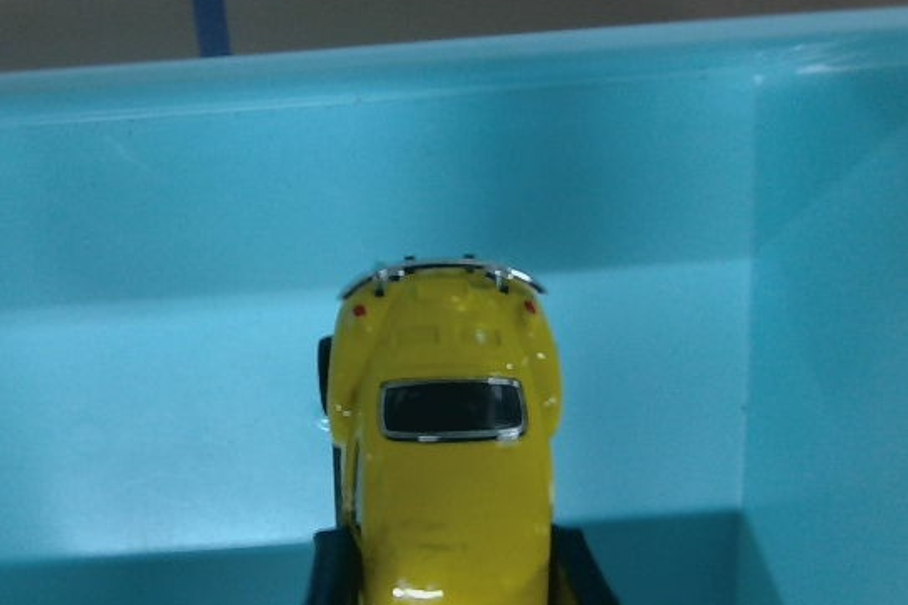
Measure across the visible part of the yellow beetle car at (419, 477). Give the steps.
Real size ≈ 4.0 cm
Endpoints: (338, 477), (550, 477)
Size in the image = 550 − 338 = 212 px
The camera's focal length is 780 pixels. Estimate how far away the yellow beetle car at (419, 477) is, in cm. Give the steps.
Depth = focal length × real size ÷ size in the image = 780 × 4.0 ÷ 212 = 14.7 cm
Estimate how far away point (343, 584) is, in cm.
13.0
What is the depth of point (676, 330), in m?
0.274
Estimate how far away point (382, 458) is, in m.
0.140
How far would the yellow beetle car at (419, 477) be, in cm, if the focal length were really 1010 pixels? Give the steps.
Depth = focal length × real size ÷ size in the image = 1010 × 4.0 ÷ 212 = 19.1 cm
